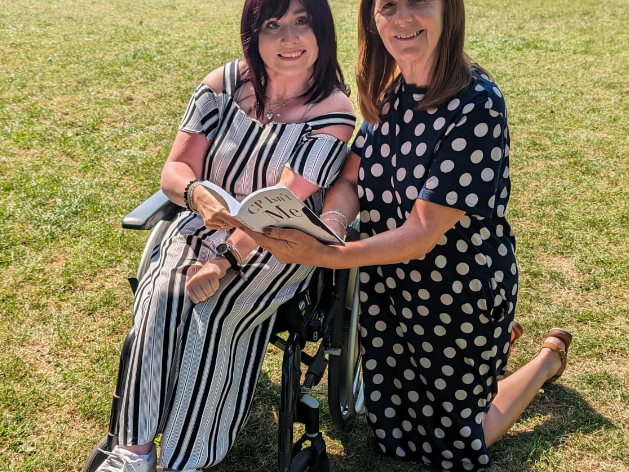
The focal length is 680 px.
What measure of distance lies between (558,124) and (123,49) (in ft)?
16.9

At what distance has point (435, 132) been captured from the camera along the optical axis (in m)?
2.08

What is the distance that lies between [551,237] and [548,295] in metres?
0.68

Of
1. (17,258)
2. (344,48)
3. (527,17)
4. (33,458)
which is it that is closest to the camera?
(33,458)

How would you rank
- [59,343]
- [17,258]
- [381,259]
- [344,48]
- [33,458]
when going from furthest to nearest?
1. [344,48]
2. [17,258]
3. [59,343]
4. [33,458]
5. [381,259]

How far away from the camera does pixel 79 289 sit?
12.1 ft

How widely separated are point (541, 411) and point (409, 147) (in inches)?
53.6

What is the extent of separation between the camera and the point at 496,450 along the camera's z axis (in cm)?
259

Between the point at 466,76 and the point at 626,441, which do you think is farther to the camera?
the point at 626,441

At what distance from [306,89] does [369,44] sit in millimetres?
324

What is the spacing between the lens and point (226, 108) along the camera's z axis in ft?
8.34

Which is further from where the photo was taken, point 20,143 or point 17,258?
point 20,143

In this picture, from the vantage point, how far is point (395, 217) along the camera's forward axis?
7.37 feet

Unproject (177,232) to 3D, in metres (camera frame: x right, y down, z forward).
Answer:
(-0.49, -0.01, 2.44)

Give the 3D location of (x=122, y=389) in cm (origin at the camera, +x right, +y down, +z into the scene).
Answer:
(-59, 47, 212)

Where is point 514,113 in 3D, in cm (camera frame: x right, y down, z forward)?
(194, -119, 650)

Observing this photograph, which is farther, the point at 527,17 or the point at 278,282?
the point at 527,17

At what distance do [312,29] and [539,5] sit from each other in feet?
37.4

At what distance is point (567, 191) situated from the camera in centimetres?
477

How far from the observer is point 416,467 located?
2.54 metres

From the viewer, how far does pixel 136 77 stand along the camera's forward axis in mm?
7164

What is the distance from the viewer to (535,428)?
2.71 meters

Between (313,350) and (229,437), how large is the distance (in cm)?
129
